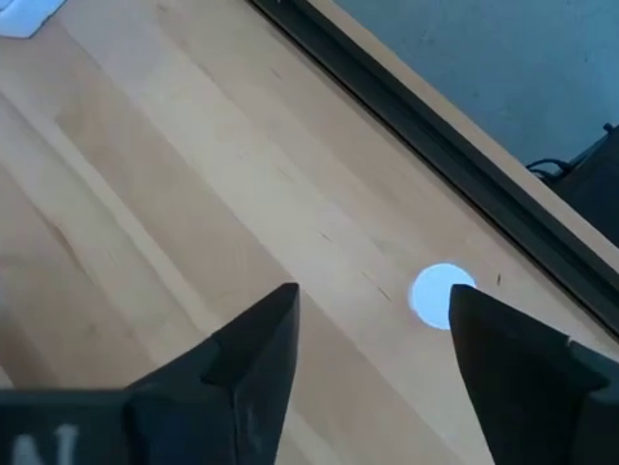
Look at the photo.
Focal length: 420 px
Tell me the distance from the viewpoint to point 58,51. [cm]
about 30.2 centimeters
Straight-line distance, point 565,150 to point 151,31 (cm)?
about 103.2 centimeters
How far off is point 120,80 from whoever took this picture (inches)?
about 11.3 inches
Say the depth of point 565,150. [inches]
about 39.2 inches
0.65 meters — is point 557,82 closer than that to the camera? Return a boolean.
false
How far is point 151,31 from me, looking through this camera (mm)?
about 288 millimeters
